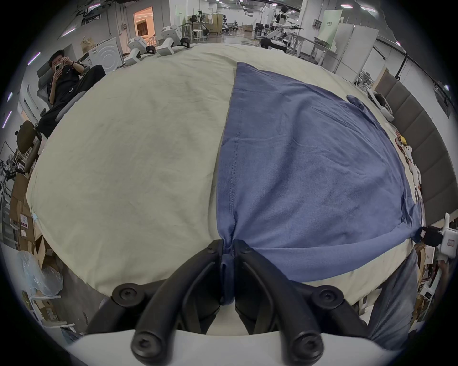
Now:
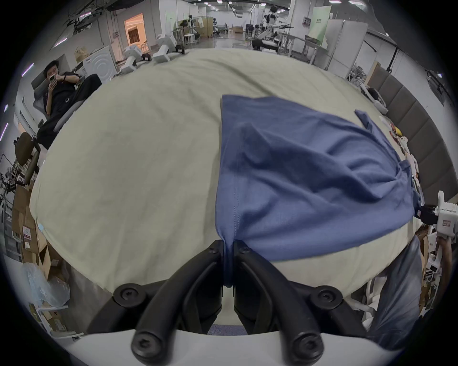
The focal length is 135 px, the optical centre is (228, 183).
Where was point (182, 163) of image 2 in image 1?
[168, 157]
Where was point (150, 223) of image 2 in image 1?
[131, 218]
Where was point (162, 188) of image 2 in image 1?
[146, 182]
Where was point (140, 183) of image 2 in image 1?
[126, 175]
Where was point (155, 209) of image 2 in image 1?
[137, 204]
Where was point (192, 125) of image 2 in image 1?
[185, 117]
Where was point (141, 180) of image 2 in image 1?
[127, 173]
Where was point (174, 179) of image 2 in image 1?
[159, 173]
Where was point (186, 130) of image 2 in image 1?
[177, 122]
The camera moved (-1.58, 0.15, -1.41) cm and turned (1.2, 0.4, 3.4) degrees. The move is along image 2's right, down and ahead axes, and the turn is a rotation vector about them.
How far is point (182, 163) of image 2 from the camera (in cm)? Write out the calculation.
Same point in image 1: (168, 157)
Lens distortion: too large to triangulate
Estimated depth ≈ 16.6 cm
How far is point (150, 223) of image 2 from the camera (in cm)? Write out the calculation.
Same point in image 1: (131, 218)
Lens distortion: too large to triangulate
Estimated depth ≈ 13.2 cm
